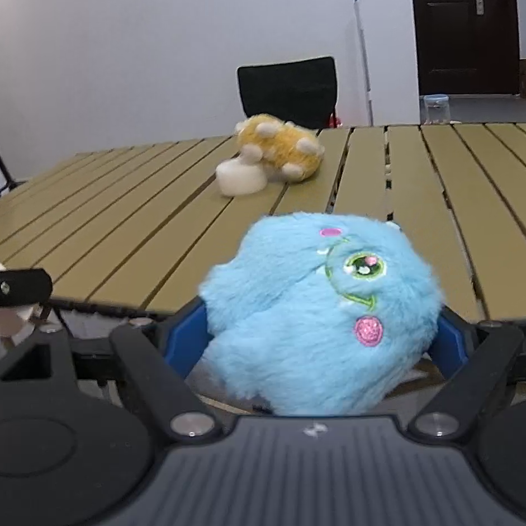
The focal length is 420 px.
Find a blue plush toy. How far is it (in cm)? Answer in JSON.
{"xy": [316, 311], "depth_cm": 11.3}
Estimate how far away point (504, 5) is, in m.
3.486
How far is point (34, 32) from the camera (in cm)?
196.3
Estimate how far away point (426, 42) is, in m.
3.792
